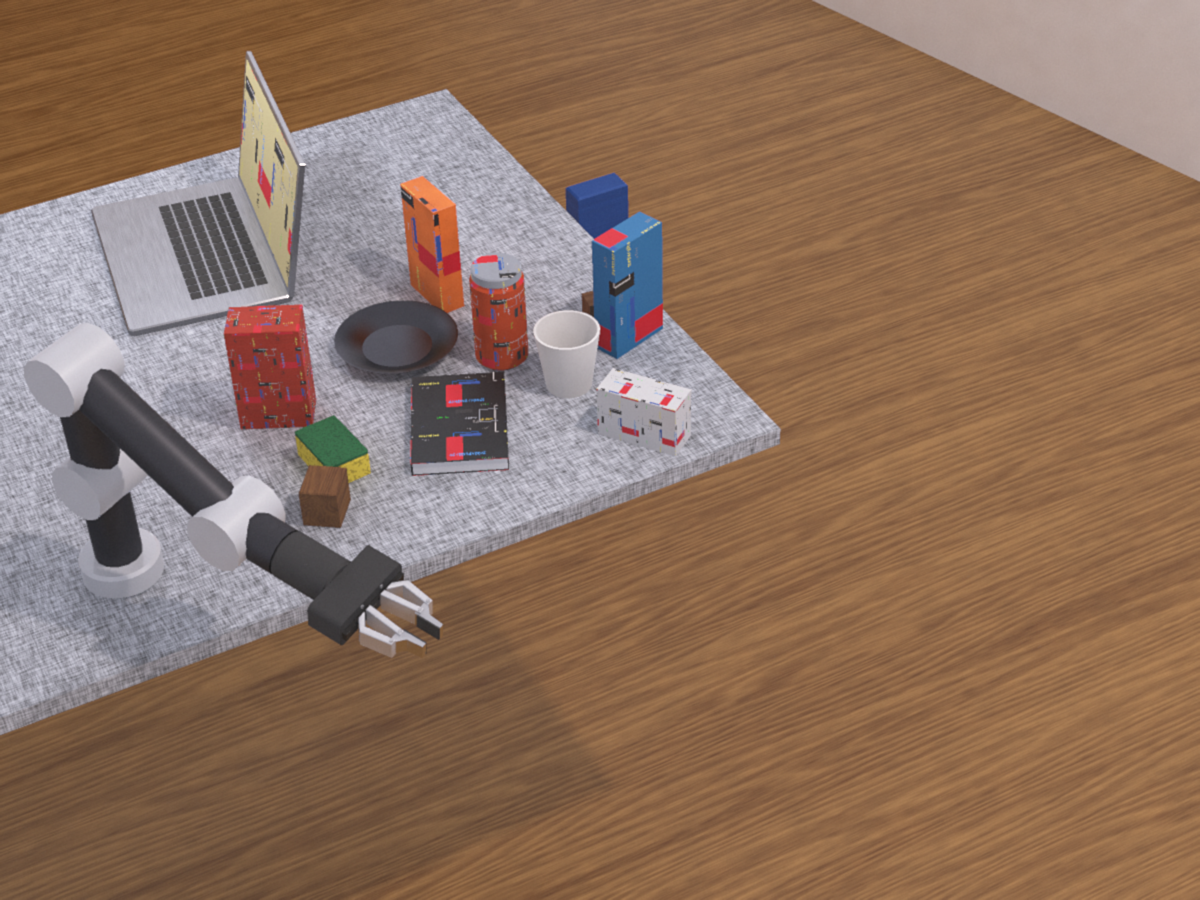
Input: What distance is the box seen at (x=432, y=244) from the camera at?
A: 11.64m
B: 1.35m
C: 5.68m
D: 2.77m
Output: D
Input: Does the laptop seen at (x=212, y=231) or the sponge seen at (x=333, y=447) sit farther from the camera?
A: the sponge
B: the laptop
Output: B
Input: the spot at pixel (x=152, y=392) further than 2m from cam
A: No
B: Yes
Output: B
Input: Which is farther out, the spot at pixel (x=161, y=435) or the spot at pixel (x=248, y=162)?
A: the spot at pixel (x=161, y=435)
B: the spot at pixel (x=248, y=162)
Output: B
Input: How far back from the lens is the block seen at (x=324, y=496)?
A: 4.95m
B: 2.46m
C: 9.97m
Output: B
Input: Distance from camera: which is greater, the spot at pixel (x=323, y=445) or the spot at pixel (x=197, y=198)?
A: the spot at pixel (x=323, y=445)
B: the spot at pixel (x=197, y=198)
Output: B
